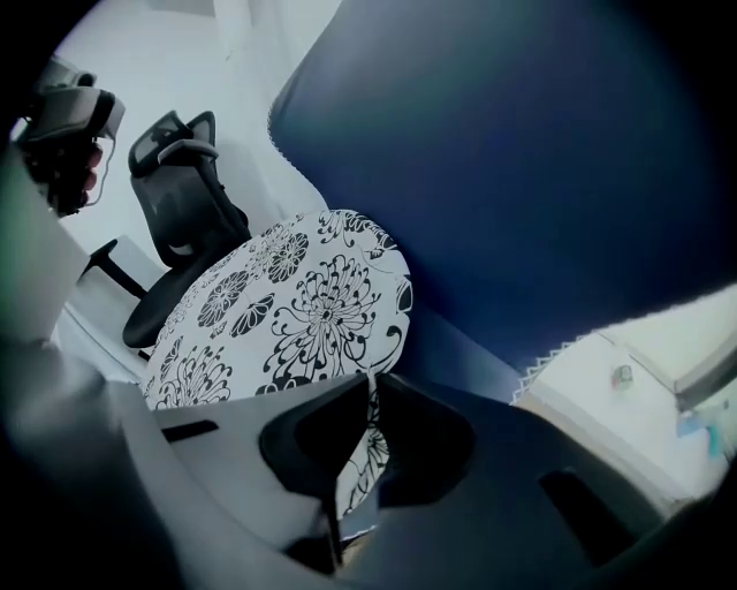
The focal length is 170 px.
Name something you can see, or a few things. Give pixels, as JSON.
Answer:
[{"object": "blue backrest", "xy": [519, 172]}]

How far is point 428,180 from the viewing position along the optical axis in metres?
0.100

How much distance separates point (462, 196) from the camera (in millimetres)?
89

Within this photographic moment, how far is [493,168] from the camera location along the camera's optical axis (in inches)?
2.57

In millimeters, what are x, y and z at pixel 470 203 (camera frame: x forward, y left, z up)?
(88, -58, 51)

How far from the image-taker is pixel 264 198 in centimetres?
84.3

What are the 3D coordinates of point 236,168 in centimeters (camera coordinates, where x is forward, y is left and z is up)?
(67.5, 71.6, 65.0)

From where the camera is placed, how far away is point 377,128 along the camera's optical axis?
0.330 feet

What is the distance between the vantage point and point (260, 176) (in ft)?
2.543

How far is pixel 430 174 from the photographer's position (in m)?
0.097

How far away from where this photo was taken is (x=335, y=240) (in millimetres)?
195
